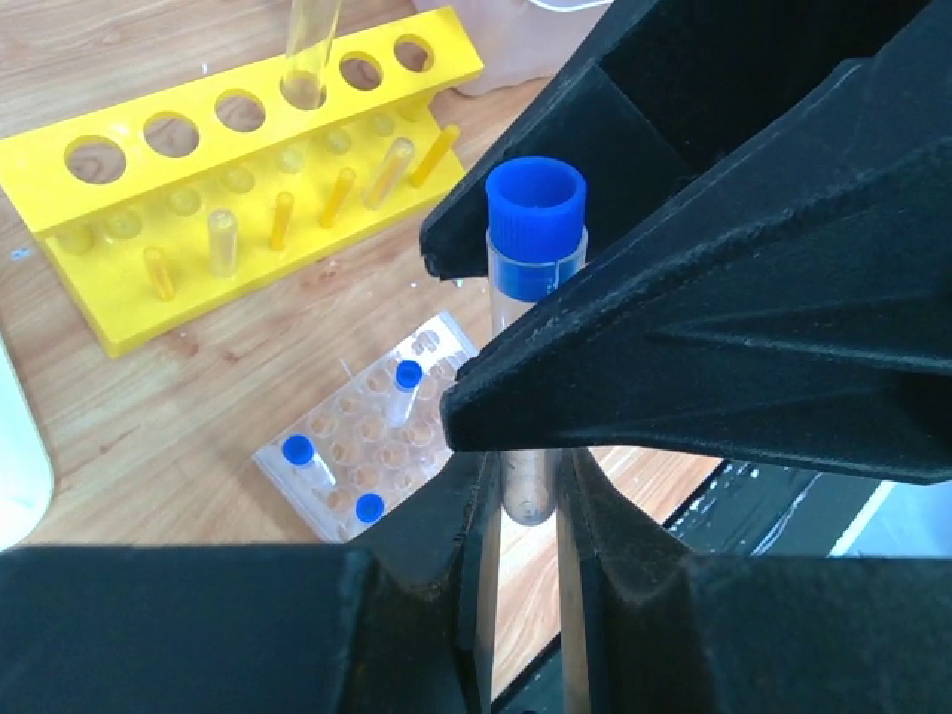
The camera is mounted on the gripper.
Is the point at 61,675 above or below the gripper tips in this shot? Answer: Below
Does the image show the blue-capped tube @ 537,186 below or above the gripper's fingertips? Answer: Above
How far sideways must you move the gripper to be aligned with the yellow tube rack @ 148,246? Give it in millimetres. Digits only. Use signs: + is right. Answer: -206
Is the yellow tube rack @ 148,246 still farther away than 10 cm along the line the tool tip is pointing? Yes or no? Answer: Yes
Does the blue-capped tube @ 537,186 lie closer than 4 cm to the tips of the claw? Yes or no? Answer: No
